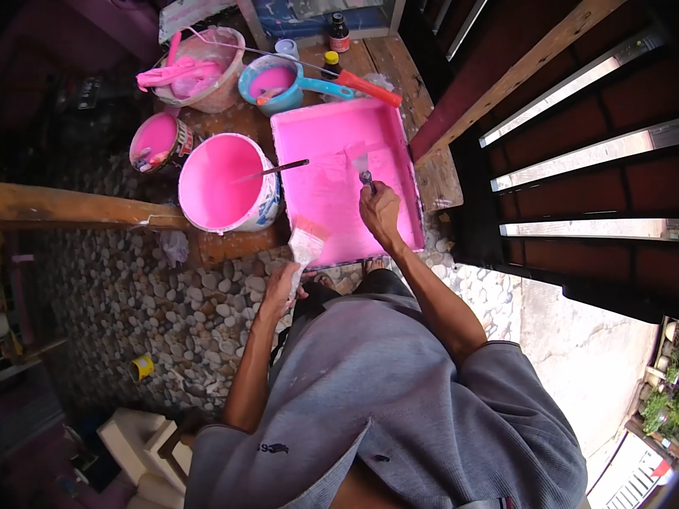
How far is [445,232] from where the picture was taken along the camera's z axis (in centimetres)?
130.5

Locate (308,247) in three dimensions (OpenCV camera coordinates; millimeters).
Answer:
(-60, -14, 514)

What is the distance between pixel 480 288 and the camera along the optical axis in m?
1.367

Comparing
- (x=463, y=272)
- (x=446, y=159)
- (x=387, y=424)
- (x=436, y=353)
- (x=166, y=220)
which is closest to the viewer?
(x=387, y=424)

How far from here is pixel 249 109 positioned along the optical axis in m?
0.584

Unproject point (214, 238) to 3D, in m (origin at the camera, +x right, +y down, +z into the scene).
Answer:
(-0.311, -0.041, 0.598)

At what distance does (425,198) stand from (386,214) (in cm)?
22.8

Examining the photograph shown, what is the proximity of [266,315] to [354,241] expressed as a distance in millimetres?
246

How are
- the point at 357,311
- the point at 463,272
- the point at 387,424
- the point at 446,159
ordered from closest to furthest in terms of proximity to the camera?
the point at 387,424 → the point at 357,311 → the point at 446,159 → the point at 463,272

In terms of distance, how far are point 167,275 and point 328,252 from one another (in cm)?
132.9

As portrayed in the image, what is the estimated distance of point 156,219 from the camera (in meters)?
0.420

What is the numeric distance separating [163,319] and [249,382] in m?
1.418

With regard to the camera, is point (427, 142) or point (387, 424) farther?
point (427, 142)

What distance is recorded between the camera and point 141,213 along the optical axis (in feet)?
1.204

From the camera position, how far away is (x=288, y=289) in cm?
44.8

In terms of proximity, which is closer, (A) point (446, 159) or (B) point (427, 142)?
(B) point (427, 142)

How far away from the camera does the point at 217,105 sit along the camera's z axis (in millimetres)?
533

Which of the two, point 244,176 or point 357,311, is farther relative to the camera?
point 244,176

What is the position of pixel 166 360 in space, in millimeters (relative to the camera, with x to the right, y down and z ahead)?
(-1179, 723, 1393)

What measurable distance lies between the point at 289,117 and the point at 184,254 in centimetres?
40.7

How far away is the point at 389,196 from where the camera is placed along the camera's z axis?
0.425 metres

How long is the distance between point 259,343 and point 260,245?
0.878 ft

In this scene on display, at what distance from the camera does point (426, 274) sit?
1.258ft
